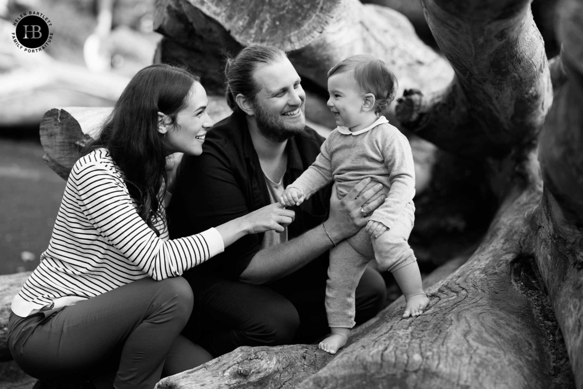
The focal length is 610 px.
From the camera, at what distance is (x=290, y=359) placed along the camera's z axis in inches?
91.9

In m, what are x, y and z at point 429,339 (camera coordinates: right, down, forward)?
(0.42, 0.44, 1.85)

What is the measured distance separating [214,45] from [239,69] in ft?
2.86

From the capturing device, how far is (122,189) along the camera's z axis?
7.82 ft

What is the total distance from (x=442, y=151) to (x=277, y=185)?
5.42 feet

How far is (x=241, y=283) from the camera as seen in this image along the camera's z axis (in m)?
2.80

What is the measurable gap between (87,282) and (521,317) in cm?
167

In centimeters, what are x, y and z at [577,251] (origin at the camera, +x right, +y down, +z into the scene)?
(91, 18, 196)

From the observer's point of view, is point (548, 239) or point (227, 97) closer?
point (548, 239)

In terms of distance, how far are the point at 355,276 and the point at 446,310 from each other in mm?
555

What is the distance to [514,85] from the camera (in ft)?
9.17

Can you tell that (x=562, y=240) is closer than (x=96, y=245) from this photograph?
Yes

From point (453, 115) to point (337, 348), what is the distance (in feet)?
5.20

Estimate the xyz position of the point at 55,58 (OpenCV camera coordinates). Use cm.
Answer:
(-371, -214, 963)

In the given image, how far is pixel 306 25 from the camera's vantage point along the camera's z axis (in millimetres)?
3311

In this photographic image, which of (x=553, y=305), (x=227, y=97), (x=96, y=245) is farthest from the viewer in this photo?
(x=227, y=97)

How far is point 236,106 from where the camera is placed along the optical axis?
9.84 ft

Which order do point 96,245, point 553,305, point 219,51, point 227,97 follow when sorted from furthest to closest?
point 219,51, point 227,97, point 96,245, point 553,305

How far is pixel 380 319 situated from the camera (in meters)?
2.68

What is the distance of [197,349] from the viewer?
274 centimetres

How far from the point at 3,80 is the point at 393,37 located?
5.41 m

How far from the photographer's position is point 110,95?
791 centimetres

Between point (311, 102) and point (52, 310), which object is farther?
point (311, 102)
